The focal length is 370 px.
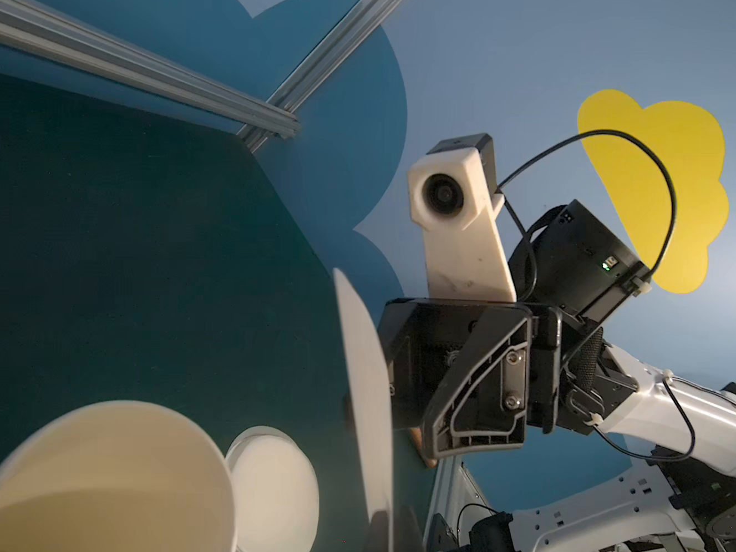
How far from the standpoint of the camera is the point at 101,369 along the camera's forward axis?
12.44 inches

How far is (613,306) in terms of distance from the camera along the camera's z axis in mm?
229

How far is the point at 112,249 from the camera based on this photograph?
379 millimetres

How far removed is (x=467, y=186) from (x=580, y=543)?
470 mm

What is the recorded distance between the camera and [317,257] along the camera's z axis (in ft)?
2.289

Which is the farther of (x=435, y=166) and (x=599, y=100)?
(x=599, y=100)

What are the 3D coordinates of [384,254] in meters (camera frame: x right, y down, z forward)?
(0.032, -0.034, 0.691)

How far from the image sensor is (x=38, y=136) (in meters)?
0.380

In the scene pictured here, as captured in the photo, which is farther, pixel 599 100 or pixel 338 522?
pixel 599 100

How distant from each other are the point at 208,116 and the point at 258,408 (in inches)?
16.90

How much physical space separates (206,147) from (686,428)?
0.664 meters

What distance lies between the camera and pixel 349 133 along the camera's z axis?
0.669 m

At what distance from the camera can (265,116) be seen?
0.629 m

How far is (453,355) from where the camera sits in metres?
0.189

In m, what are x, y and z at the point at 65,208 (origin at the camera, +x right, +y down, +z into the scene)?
(-0.274, -0.057, 0.364)

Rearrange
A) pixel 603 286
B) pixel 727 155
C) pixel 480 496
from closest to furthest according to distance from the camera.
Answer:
pixel 603 286, pixel 727 155, pixel 480 496

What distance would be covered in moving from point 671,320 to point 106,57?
82.1 centimetres

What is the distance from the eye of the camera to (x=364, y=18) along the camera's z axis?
599 millimetres

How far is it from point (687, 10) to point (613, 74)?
0.109 m

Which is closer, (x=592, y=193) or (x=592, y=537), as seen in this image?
(x=592, y=537)

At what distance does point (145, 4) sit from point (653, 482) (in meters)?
0.752

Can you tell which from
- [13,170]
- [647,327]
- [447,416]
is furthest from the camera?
[647,327]

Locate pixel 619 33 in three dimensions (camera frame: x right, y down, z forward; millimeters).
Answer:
(365, -327, 524)
